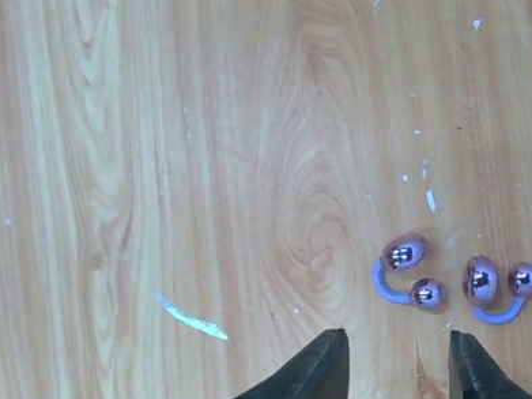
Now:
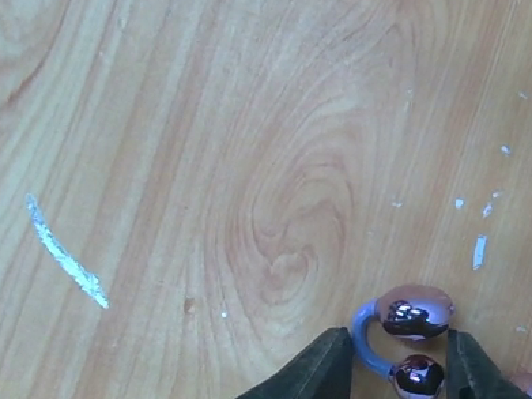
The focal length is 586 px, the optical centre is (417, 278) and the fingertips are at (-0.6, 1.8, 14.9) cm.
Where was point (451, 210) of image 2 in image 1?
[402, 184]
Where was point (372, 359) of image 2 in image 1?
[393, 295]
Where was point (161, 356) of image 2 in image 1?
[271, 352]
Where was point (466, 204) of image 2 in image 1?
[409, 176]
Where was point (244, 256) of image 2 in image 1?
[293, 270]
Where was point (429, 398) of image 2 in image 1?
[439, 301]
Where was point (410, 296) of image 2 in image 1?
[397, 243]
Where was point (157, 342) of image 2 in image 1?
[265, 345]
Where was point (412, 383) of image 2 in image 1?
[424, 296]
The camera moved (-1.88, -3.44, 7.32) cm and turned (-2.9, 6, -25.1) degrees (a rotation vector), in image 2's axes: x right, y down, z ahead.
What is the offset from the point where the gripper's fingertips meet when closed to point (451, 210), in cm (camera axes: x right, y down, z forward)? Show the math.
Match in image 1: (402, 184)
Lens distortion: small
With the camera's turn undone = (402, 184) rotated by (2.9, -6, 25.1) degrees = (390, 143)
Parallax in y = 143 - 210 = -67 px
Pixels from centre = 143 - 278 = -135 px
Depth = (focal length · move down - pixels from centre · move ahead) / parallax = (586 · (-3.44) - (-135) · 7.32) / (-67) = (-2015.84 - (-988.2)) / (-67) = -1027.64 / (-67) = 15.3 cm
Right of the camera = (x - centre x) · depth / focal length = (451 - 417) · 15.3 / 586 = 0.9 cm
Down from the camera = (y - centre y) · depth / focal length = (210 - 278) · 15.3 / 586 = -1.8 cm
From the fingertips = (right, down, depth) - fingertips = (0.9, -1.8, 15.3) - (-0.6, 1.8, 14.9) = (1.5, -3.6, 0.4) cm
Between the fingers? no
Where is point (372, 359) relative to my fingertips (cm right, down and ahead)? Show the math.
Match in image 1: (393, 295)
Lens distortion: small
With the camera's turn undone = (393, 295) rotated by (2.9, -6, 25.1) degrees = (334, 241)
Parallax in y = 241 - 359 = -118 px
Pixels from centre = 241 - 278 = -37 px
Depth = (focal length · move down - pixels from centre · move ahead) / parallax = (586 · (-3.44) - (-37) · 7.32) / (-118) = (-2015.84 - (-270.84)) / (-118) = -1745 / (-118) = 14.8 cm
Right of the camera = (x - centre x) · depth / focal length = (372 - 417) · 14.8 / 586 = -1.1 cm
Down from the camera = (y - centre y) · depth / focal length = (359 - 278) · 14.8 / 586 = 2.0 cm
From the fingertips = (right, down, depth) - fingertips = (-1.1, 2.0, 14.8) - (-0.6, 1.8, 14.9) = (-0.5, 0.2, -0.1) cm
Between the fingers? yes
